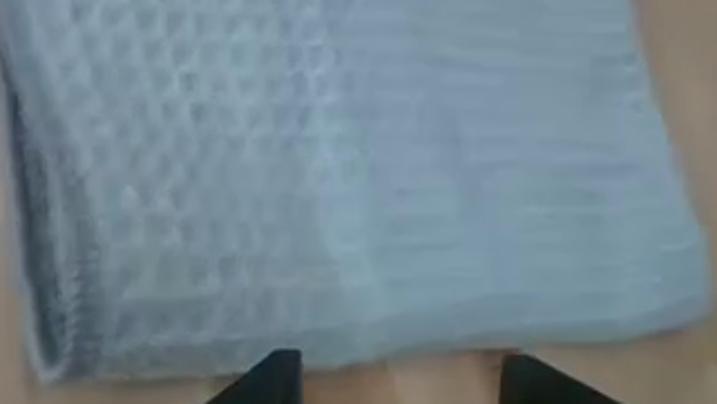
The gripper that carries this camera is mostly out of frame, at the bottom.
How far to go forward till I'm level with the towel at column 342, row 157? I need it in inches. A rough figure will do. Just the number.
3
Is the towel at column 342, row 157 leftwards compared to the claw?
yes
